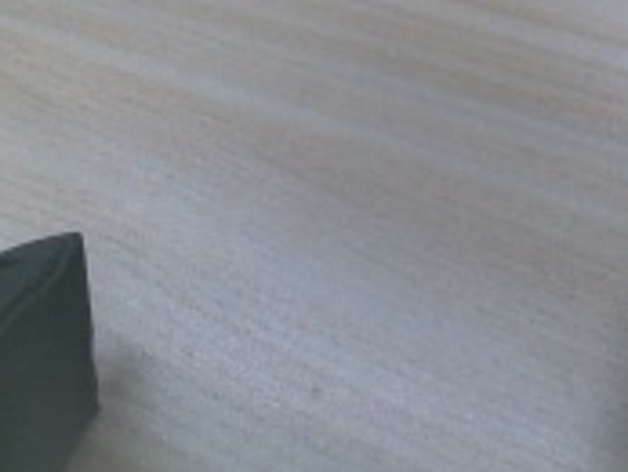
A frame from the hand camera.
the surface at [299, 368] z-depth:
10.8 centimetres
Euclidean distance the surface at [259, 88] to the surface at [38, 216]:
4.1 centimetres
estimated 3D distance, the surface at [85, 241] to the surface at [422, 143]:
5.4 centimetres
